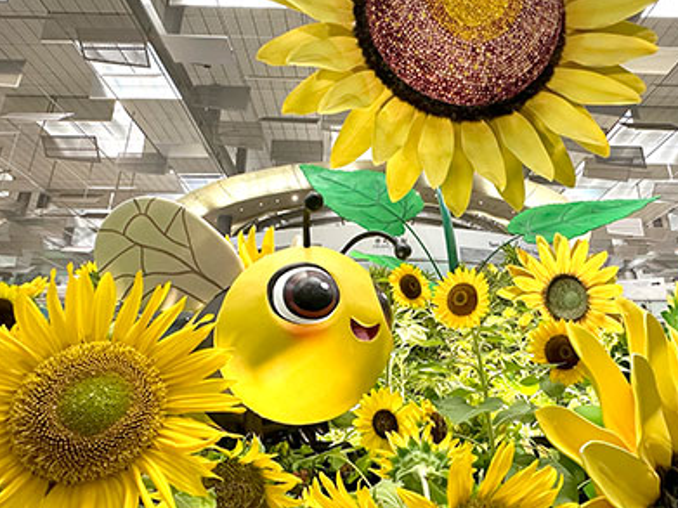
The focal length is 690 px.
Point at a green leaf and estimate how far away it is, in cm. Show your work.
Position in the image: (573, 217)
Edges: (507, 227), (658, 198)
Size in pixels = √((658 − 507)² + (227 − 198)²) = 154 px
Physical size ≈ 48.7 cm
Distance from the camera = focal length × physical size / size in pixels = 690 × 48.7 / 154 = 218.2 cm
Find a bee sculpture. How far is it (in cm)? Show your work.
Position in the image: (266, 306)
Edges: (110, 215), (380, 371)
Size in pixels = √((380 − 110)² + (371 − 215)²) = 312 px
Physical size ≈ 70.9 cm
Distance from the camera = focal length × physical size / size in pixels = 690 × 70.9 / 312 = 156.8 cm
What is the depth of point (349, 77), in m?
1.419
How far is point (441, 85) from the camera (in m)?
1.400
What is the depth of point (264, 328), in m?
1.506
